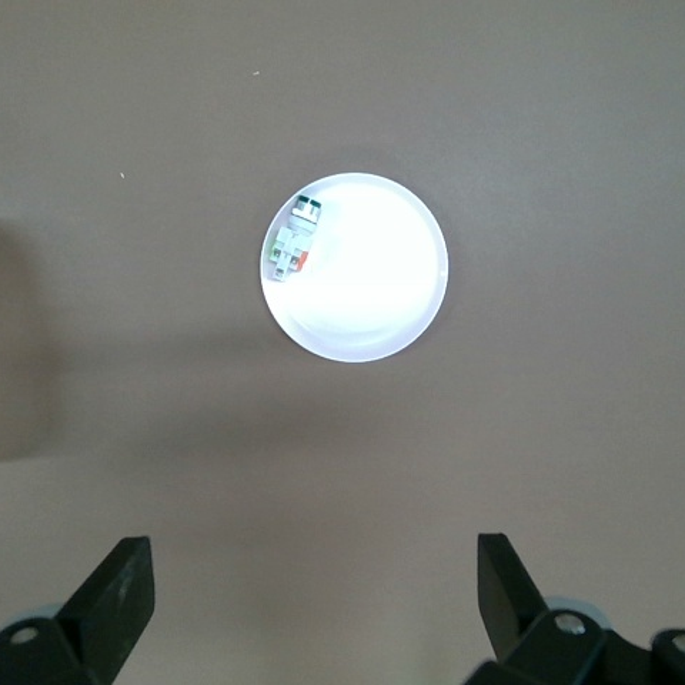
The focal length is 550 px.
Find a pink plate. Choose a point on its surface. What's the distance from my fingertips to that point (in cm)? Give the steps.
Where the fingertips would meet: pixel (315, 545), depth ≈ 16.4 cm
Pink plate: pixel (368, 286), depth ≈ 56.1 cm
Forward = object depth − fingertip depth = 56.1 − 16.4 = 39.7 cm
Right of the fingertips ≈ 2.8 cm
Down from the fingertips ≈ -11.9 cm
Distance = √(forward² + right² + down²) = √(39.7² + 2.8² + (-11.9)²) = 41.5 cm
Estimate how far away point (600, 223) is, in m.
0.55
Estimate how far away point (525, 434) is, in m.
0.58
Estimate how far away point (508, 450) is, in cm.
58.5
